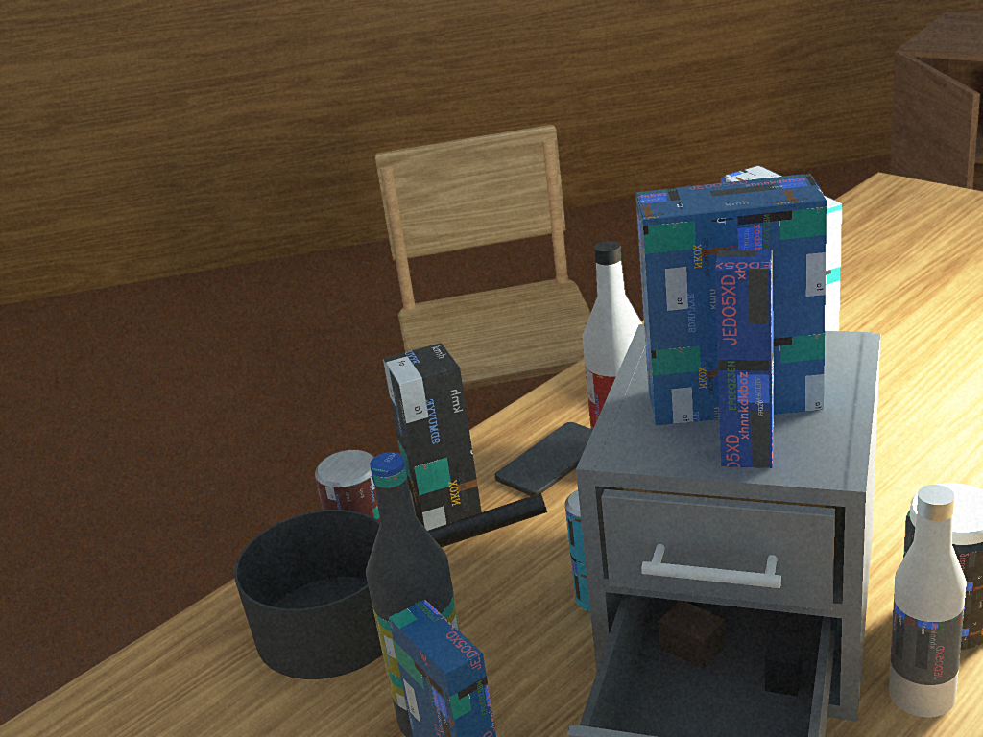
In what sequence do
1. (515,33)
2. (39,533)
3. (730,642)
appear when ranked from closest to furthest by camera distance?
1. (730,642)
2. (39,533)
3. (515,33)

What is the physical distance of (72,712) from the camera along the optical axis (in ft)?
4.20

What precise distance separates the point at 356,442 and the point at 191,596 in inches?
26.80

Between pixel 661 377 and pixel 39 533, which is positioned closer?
pixel 661 377

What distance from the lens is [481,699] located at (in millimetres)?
1016

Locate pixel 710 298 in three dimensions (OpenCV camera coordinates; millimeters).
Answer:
(192, -61, 1079)

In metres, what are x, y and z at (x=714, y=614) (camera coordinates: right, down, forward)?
(0.229, 0.253, 1.265)

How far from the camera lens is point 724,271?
3.216ft

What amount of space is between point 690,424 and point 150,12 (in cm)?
343.4

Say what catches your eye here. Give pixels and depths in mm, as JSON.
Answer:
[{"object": "pot", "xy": [328, 574], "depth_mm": 1415}]

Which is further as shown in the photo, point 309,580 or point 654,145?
point 654,145

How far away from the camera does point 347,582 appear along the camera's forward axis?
1406 millimetres

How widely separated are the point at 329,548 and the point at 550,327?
58.06 inches

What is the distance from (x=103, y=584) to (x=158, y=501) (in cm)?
33.6

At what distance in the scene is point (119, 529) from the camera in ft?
10.24

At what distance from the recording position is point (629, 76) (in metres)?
4.41

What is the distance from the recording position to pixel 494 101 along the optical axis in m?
4.38

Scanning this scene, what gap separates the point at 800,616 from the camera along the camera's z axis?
1233 millimetres
